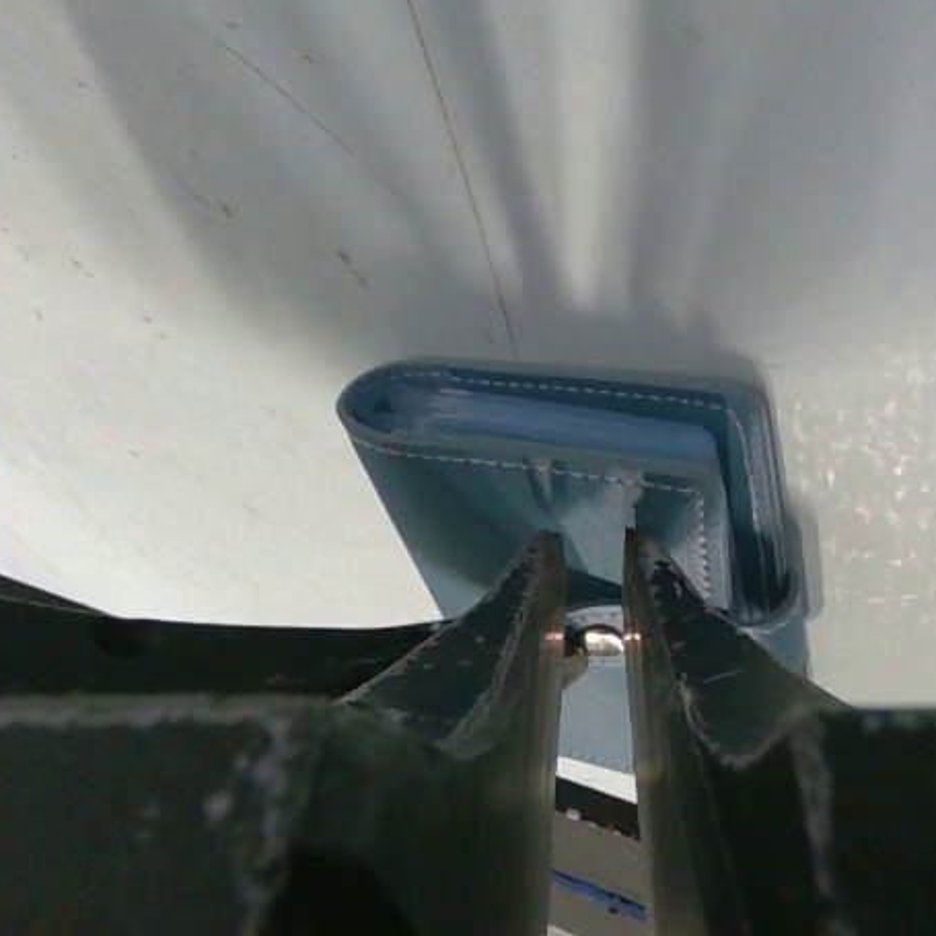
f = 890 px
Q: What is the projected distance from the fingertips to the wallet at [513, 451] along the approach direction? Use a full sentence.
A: Along the tool axis, the wallet at [513, 451] sits beyond the tool tip by 1.3 centimetres.
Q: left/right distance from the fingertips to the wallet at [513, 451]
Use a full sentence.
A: The off-center distance of the wallet at [513, 451] from the gripper centerline is 1.3 centimetres to the left.
